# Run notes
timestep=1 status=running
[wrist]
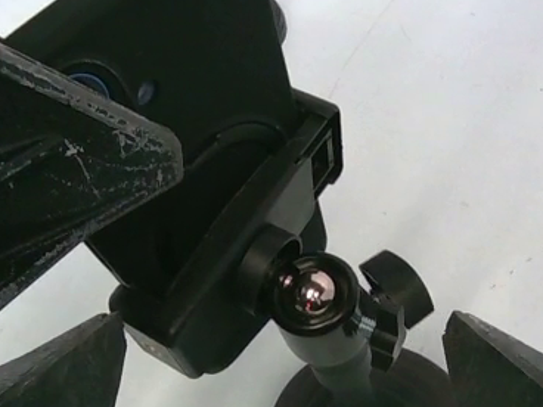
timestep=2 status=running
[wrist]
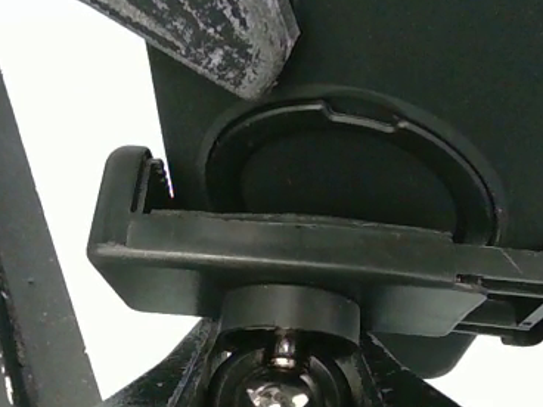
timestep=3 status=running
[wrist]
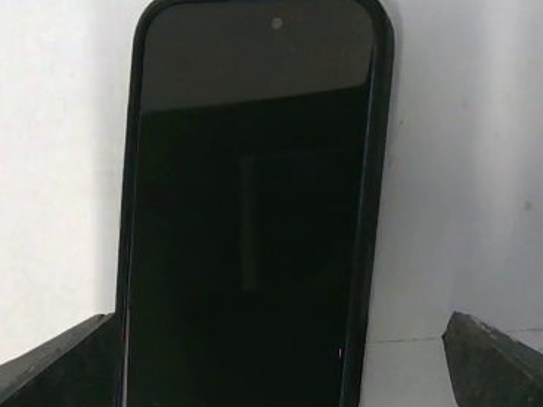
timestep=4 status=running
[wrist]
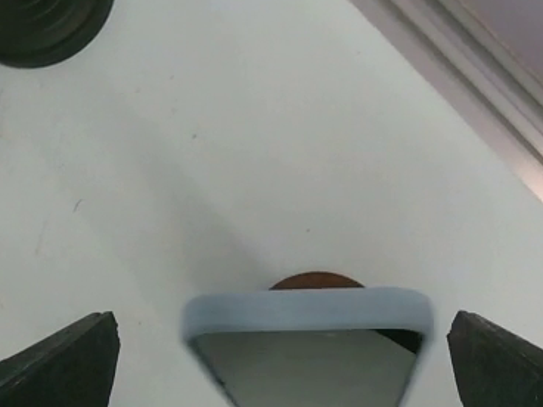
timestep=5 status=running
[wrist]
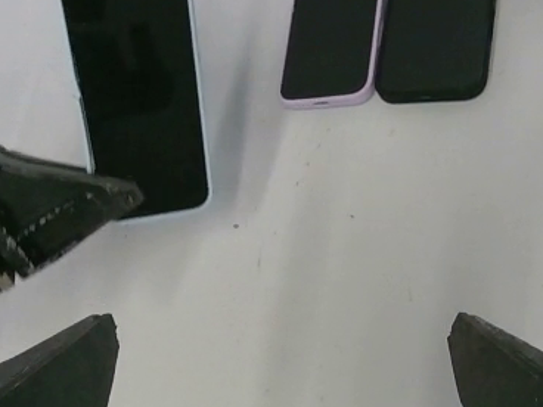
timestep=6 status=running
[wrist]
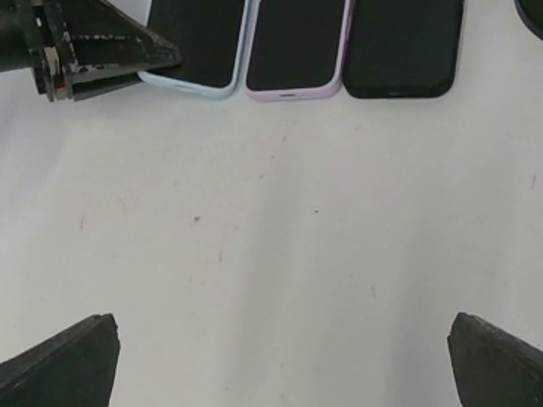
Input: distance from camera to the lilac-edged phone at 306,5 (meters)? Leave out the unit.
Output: 0.443
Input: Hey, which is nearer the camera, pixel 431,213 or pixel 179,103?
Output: pixel 431,213
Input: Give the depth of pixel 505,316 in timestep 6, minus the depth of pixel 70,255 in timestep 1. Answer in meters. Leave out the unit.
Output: -0.096
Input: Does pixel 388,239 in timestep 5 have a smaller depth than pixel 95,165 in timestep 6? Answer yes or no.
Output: Yes.
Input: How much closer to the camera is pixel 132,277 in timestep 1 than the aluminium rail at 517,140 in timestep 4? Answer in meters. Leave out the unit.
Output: 0.219
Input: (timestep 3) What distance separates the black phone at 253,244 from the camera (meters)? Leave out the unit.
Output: 0.161
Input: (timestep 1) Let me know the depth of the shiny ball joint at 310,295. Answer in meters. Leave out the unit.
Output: 0.165
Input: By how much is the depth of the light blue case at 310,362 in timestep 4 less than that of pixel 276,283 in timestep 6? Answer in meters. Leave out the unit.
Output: 0.200
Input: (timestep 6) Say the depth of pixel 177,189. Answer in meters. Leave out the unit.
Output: 0.442
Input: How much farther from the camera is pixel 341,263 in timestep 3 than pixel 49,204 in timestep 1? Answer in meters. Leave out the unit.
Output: 0.036
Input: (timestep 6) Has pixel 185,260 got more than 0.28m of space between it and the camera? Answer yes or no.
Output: Yes.
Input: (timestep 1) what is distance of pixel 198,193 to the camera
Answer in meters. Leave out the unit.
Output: 0.162
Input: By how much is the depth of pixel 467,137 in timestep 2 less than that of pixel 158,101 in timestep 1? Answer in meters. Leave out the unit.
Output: 0.051
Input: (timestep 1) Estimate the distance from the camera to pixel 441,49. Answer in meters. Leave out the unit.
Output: 0.498
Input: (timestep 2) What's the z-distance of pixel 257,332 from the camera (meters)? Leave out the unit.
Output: 0.105
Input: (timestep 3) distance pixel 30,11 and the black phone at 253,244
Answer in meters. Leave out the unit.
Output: 0.115
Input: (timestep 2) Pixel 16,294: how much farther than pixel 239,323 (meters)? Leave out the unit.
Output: 0.221
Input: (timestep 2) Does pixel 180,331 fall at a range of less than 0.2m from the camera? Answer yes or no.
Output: No.
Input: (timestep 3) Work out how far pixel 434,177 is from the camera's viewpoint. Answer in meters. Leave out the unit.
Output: 0.149
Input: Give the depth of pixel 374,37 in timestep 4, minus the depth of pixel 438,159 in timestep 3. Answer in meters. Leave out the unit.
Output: 0.232
